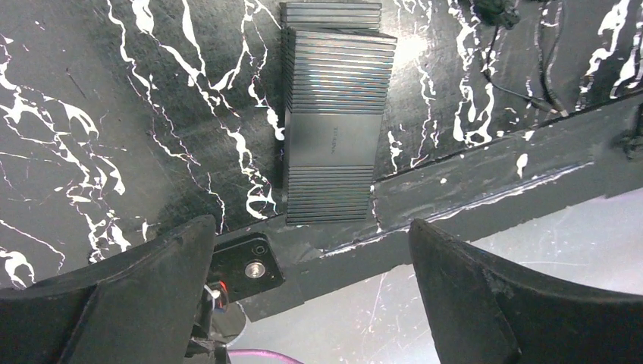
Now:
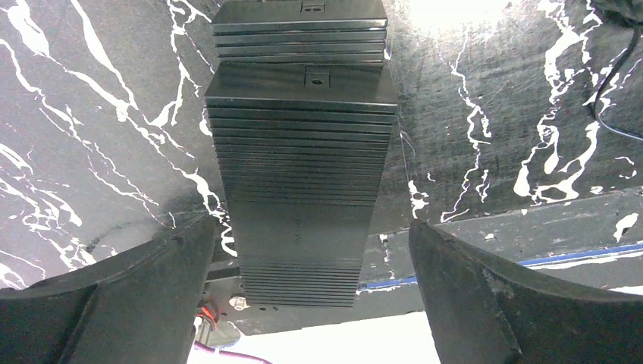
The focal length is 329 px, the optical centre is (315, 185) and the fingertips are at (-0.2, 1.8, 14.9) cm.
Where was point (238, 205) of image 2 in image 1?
[300, 117]
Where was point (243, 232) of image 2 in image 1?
[299, 142]
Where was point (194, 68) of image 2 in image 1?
[253, 44]
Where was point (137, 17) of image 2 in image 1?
[222, 7]
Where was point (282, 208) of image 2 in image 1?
[327, 118]
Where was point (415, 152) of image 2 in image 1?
[391, 107]
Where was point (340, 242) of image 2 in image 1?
[363, 148]
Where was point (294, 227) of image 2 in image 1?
[333, 135]
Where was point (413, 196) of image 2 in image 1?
[392, 144]
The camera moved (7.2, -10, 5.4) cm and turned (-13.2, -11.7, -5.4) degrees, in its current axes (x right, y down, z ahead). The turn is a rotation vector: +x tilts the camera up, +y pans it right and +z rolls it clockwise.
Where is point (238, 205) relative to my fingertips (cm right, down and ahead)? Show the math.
Match in image 1: (300, 117)
Lens distortion: small
Corrected for the turn = (300, 117) rotated by (13.2, 11.7, 5.4) degrees = (380, 33)
Shift in y = 33 - 205 = -172 px
Pixels from centre = 33 - 185 = -152 px
Depth = (focal length * move down - pixels from centre * move ahead) / shift = (329 * (-10) - (-152) * 5.4) / (-172) = (-3290 - (-820.8)) / (-172) = -2469.2 / (-172) = 14.4 cm
Right of the camera = (x - centre x) * depth / focal length = (238 - 315) * 14.4 / 329 = -3.4 cm
Down from the camera = (y - centre y) * depth / focal length = (205 - 185) * 14.4 / 329 = 0.9 cm
From the fingertips = (right, down, depth) - fingertips = (-3.4, 0.9, 14.4) - (-0.2, 1.8, 14.9) = (-3.2, -0.9, -0.5) cm
Between the fingers? maybe
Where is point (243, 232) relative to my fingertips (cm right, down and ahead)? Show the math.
Match in image 1: (299, 142)
Lens distortion: small
Corrected for the turn = (299, 142) rotated by (13.2, 11.7, 5.4) degrees = (376, 62)
Shift in y = 62 - 232 = -170 px
Pixels from centre = 62 - 185 = -123 px
Depth = (focal length * move down - pixels from centre * move ahead) / shift = (329 * (-10) - (-123) * 5.4) / (-170) = (-3290 - (-664.2)) / (-170) = -2625.8 / (-170) = 15.4 cm
Right of the camera = (x - centre x) * depth / focal length = (243 - 315) * 15.4 / 329 = -3.4 cm
Down from the camera = (y - centre y) * depth / focal length = (232 - 185) * 15.4 / 329 = 2.2 cm
From the fingertips = (right, down, depth) - fingertips = (-3.4, 2.2, 15.4) - (-0.2, 1.8, 14.9) = (-3.2, 0.4, 0.5) cm
Between the fingers? maybe
